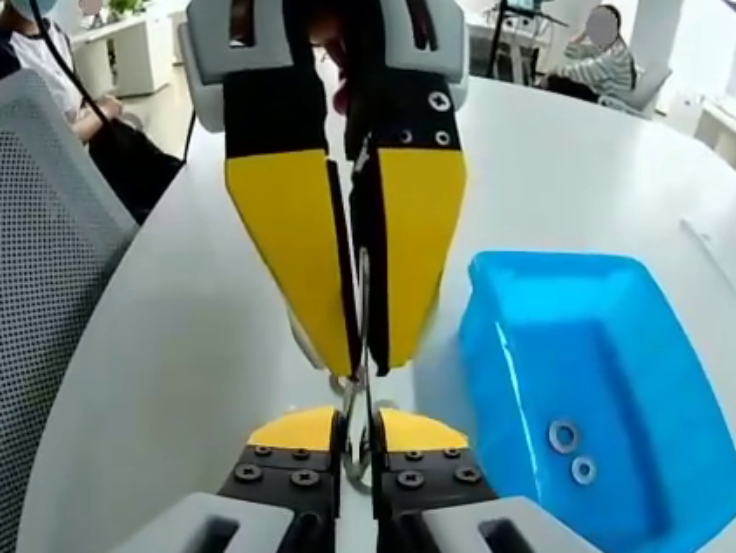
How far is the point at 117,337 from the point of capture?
0.577 ft

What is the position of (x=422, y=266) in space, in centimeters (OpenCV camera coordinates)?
(1.1, -0.2, 7.5)

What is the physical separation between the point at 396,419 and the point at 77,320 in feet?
0.730

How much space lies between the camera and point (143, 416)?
14.8 cm

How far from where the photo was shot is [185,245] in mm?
235

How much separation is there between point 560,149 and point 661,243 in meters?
0.192

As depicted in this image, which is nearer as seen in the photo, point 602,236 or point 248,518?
point 248,518

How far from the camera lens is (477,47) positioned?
2.239 meters

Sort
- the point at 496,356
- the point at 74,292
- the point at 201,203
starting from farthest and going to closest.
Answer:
1. the point at 201,203
2. the point at 74,292
3. the point at 496,356

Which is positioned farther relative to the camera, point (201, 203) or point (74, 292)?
point (201, 203)

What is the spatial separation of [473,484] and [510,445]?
0.067 meters

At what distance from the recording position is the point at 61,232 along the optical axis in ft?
0.606

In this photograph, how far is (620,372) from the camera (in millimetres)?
180

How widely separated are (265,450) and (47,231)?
0.715 feet

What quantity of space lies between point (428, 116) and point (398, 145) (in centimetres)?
1.1

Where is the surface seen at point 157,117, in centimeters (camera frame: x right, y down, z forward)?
(-150.3, -110.3, 214.0)

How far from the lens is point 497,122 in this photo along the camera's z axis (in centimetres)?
45.2

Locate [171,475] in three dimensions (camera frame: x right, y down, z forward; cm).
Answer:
(-8.7, 9.1, 13.1)

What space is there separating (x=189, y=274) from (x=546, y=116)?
1.868 feet

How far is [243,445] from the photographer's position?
148 mm

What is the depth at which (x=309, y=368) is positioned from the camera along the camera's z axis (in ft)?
0.595

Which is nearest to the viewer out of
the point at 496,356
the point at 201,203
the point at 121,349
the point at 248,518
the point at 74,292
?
the point at 248,518
